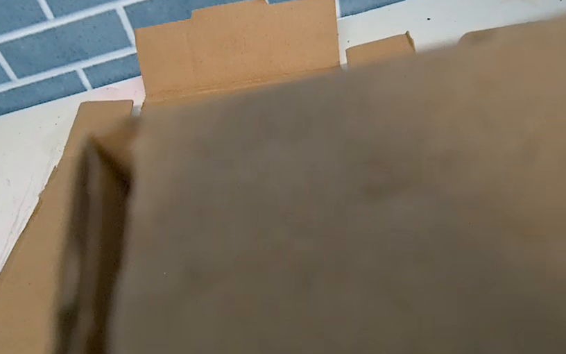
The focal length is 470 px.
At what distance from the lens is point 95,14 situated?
1.380ft

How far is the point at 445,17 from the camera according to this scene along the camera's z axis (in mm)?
376

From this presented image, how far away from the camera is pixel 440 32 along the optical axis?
36.3 cm

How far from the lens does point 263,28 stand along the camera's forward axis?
34.5cm

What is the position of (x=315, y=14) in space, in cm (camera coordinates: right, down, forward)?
(2.1, -10.4, 34.1)

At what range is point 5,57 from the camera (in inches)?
17.07

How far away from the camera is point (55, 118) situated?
0.401 meters

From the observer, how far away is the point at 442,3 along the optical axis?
0.392 metres

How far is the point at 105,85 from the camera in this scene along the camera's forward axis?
46.4 cm

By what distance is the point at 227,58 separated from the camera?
1.165 ft
